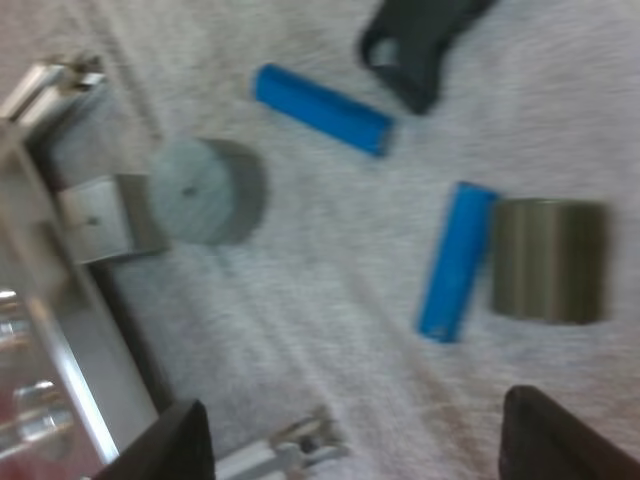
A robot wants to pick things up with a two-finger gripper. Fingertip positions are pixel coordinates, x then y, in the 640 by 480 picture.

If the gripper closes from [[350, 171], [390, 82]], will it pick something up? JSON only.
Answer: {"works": false, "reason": "blocked"}

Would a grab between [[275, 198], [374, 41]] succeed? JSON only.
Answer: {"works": false, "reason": "blocked"}

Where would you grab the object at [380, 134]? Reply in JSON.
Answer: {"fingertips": [[311, 152], [343, 64]]}

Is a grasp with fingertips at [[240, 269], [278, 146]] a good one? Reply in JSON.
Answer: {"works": false, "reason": "slips"}

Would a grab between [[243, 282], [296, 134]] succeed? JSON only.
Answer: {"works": false, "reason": "slips"}

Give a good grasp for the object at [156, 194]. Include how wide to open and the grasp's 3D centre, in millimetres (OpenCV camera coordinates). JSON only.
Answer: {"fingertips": [[212, 114], [224, 265]], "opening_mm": 73, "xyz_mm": [-55, -29, 296]}

